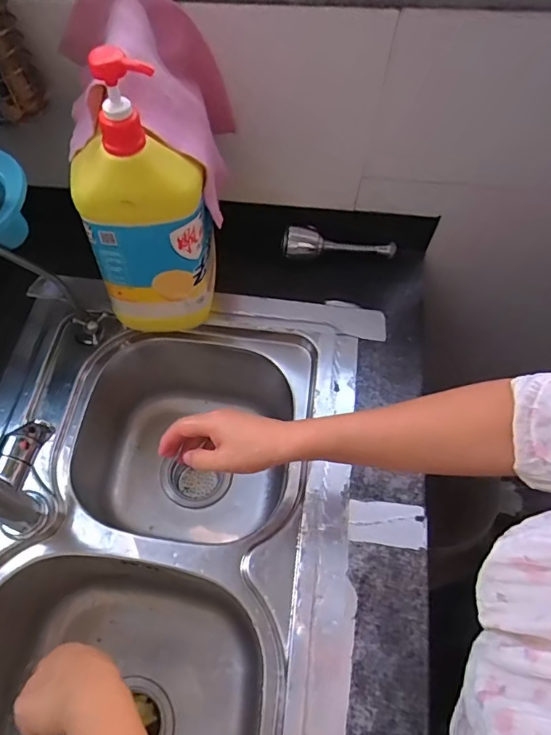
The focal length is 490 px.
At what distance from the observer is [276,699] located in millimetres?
453

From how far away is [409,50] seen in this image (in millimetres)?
557

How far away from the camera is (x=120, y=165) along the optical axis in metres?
0.440

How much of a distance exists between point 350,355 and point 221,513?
0.965 feet

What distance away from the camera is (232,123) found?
615 mm

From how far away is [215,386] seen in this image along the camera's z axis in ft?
2.506

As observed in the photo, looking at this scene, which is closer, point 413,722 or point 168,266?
point 413,722

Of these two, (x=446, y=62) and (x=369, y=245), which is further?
(x=369, y=245)

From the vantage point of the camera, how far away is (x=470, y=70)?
1.871ft

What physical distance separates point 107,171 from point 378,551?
1.507ft

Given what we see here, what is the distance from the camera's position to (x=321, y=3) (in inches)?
19.91

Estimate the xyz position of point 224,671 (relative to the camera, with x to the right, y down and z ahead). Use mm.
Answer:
(-67, 395, 602)

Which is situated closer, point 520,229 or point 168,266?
point 168,266

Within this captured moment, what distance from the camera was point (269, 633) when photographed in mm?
484

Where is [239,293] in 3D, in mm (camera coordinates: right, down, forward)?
(-53, -101, 699)

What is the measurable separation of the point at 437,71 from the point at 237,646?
713mm

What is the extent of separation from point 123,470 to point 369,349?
0.397 metres

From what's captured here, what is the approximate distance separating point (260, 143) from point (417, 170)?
0.196 metres

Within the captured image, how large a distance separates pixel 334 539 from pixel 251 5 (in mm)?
547

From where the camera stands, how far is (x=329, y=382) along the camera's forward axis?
630mm

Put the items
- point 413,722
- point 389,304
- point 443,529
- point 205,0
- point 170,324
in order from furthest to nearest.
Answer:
point 443,529 → point 389,304 → point 170,324 → point 205,0 → point 413,722

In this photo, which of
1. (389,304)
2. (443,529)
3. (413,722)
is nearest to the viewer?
(413,722)

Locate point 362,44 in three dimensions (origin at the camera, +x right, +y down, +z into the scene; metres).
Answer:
(0.085, -0.329, 0.549)
